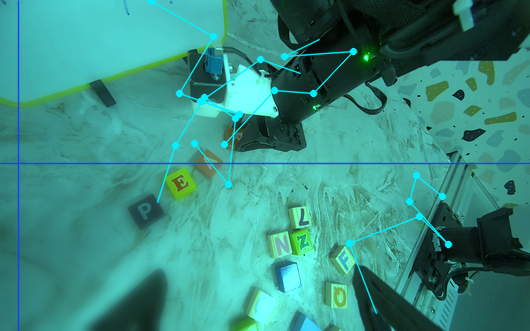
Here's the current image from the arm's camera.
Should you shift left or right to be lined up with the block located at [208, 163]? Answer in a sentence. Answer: For the block located at [208, 163], it's left.
